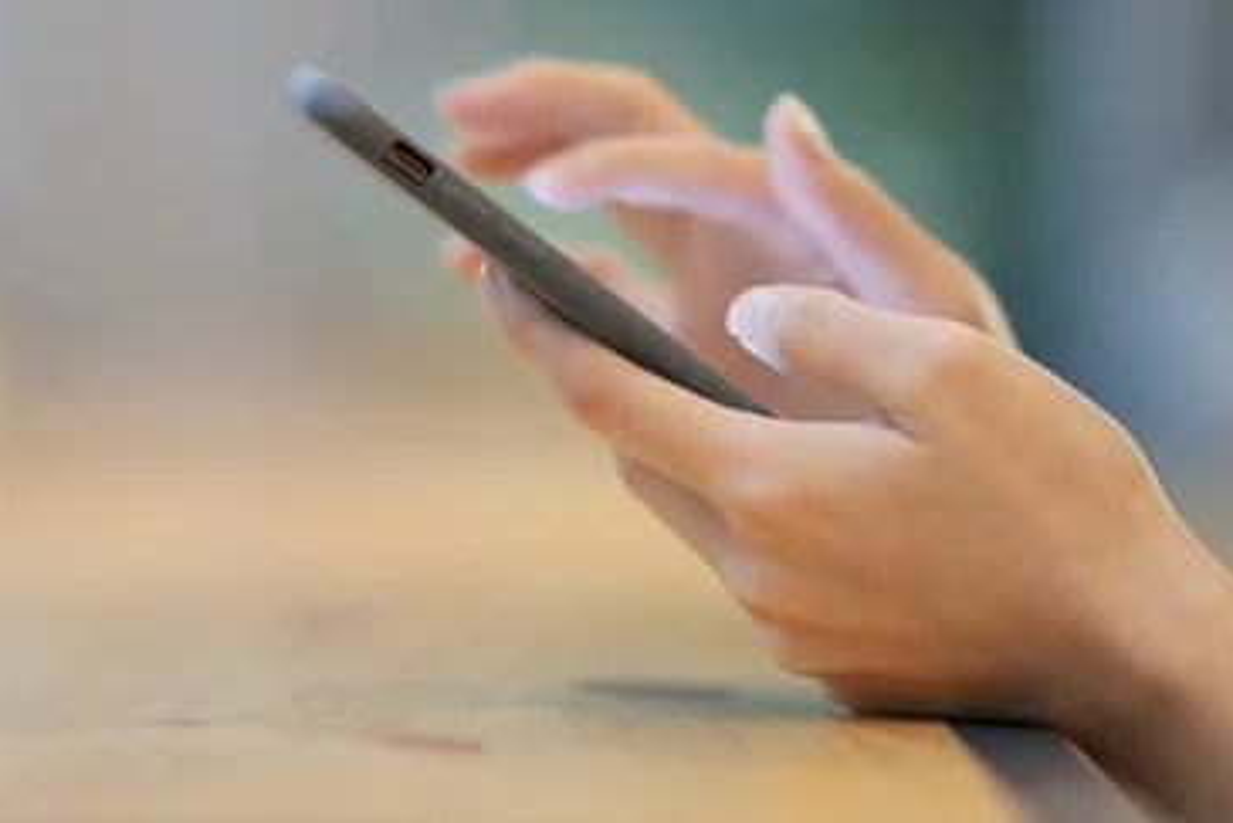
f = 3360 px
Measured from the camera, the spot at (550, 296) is 28.2 inches away.
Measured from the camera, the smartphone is 27.8 inches away.
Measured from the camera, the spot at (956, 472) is 26.7 inches away.
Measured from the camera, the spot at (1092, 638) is 27.1 inches away.
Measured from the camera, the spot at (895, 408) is 26.8 inches away.
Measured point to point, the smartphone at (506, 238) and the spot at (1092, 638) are 5.7 inches apart.
